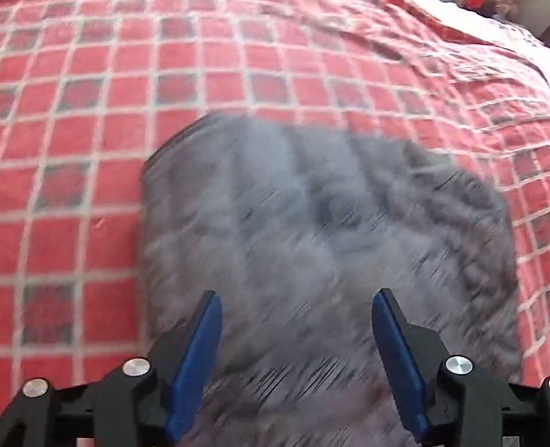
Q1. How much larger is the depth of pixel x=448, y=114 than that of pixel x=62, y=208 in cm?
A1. Approx. 18.7 cm.

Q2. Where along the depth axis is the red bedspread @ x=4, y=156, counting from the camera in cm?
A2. Approx. 24.2 cm.

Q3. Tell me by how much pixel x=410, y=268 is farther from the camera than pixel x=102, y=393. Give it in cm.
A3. Approx. 11.3 cm.

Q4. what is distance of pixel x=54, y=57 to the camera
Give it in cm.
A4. Approx. 29.9 cm.

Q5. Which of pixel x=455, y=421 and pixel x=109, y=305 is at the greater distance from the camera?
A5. Pixel x=109, y=305.

